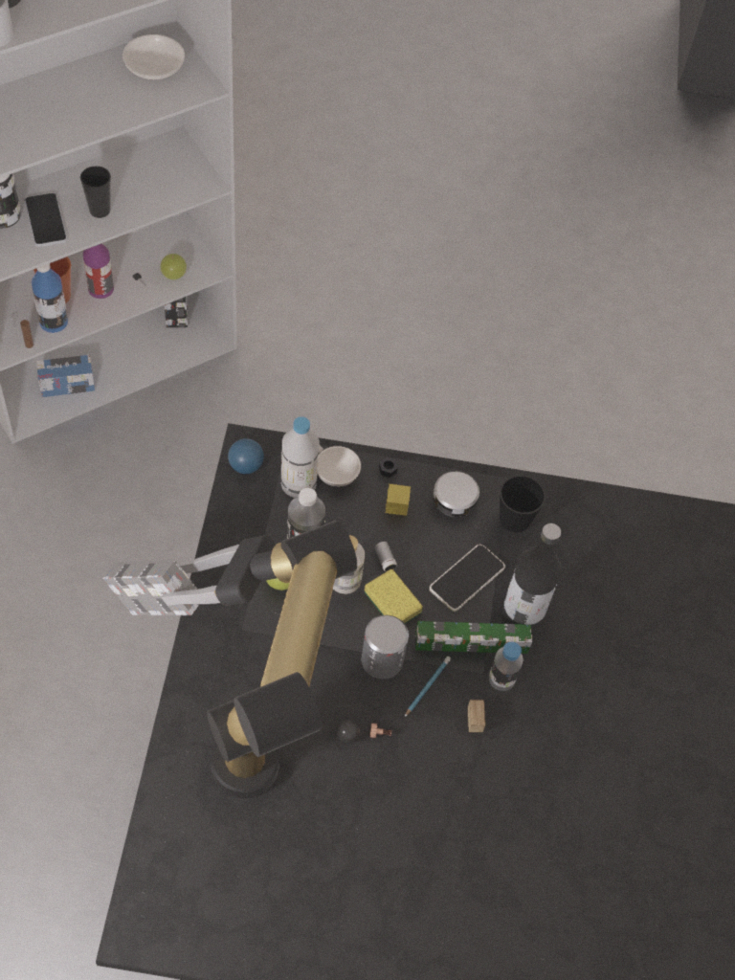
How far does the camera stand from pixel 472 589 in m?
2.536

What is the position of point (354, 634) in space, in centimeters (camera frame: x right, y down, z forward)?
(-2.3, 25.9, 247.9)

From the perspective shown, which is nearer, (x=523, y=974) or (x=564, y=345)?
(x=523, y=974)

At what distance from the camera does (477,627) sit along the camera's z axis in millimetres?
2451

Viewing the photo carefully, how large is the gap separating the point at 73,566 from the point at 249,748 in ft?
4.381

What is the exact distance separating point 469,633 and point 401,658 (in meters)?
0.136

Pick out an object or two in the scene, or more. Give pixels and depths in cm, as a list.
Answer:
- sponge (393,597): 249.4 cm

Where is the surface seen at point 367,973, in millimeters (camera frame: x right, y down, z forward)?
(-1, 755, 2166)

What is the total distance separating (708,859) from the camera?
7.554ft

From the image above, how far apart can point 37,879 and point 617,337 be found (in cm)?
208.7

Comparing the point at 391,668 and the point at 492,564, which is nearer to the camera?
the point at 391,668

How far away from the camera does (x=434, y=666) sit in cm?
245.7

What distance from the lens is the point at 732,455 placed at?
3675 mm

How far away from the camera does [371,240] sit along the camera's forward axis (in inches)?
157.27

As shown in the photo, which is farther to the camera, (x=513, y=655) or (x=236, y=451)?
(x=236, y=451)

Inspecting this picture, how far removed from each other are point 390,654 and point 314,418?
1.390m

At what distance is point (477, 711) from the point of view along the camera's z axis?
7.805 feet

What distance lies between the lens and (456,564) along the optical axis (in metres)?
2.562
